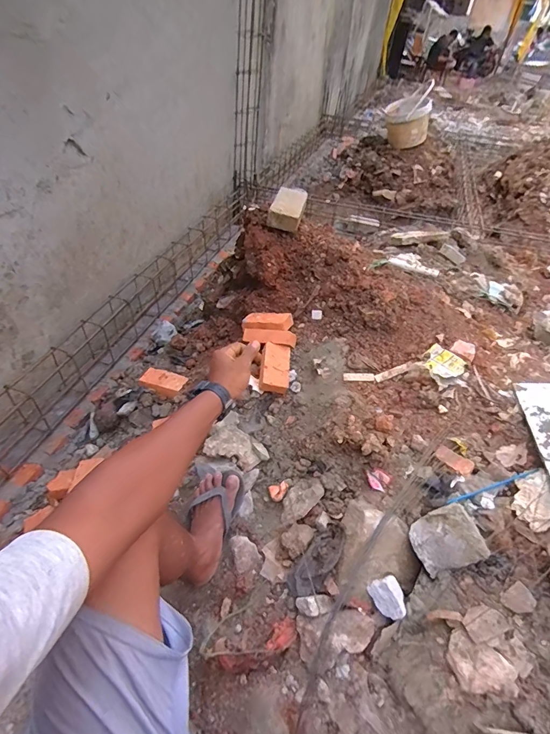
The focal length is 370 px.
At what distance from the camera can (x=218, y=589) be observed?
871 millimetres

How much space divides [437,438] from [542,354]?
2.001 feet

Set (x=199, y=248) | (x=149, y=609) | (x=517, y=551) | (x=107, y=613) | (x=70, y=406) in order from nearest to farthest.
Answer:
(x=107, y=613) < (x=149, y=609) < (x=517, y=551) < (x=70, y=406) < (x=199, y=248)

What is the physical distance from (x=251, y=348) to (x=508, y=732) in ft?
2.50

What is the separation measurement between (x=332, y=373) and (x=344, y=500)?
14.35 inches

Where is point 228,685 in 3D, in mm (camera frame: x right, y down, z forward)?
(-95, 646, 759)

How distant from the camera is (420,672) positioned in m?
0.70

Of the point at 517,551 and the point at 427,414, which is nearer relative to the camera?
the point at 517,551

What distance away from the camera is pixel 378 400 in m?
1.05

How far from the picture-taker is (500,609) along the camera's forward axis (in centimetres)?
71.8

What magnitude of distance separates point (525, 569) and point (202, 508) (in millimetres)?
698

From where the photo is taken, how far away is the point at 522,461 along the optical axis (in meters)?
0.90

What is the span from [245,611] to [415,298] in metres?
1.00

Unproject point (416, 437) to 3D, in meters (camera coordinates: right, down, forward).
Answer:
(0.369, 0.183, 0.972)

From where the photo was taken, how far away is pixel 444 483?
861 mm

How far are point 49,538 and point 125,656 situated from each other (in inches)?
8.07

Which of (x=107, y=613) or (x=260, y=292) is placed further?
(x=260, y=292)

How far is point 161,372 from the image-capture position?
135.0cm

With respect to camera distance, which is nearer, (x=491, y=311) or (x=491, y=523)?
(x=491, y=523)

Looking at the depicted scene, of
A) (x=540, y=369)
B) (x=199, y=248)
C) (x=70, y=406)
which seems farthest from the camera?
(x=199, y=248)

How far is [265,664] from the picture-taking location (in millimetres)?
766

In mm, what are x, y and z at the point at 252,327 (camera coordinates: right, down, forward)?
(-75, -133, 1259)

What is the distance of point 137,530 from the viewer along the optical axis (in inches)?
16.26
